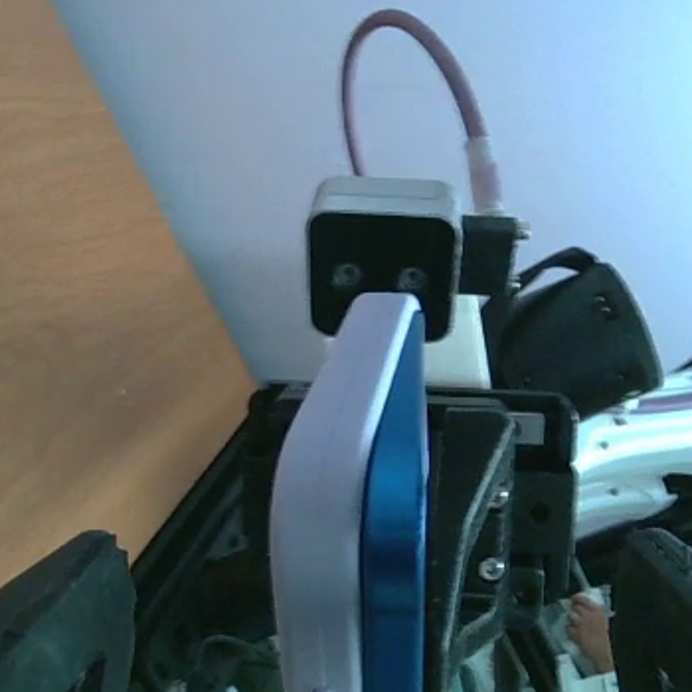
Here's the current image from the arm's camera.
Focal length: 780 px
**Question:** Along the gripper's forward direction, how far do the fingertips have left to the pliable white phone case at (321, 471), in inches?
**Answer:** roughly 0.2 inches

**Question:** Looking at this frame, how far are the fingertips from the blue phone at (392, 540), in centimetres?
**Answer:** roughly 0.6 centimetres

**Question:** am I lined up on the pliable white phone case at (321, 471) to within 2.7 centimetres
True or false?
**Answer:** true

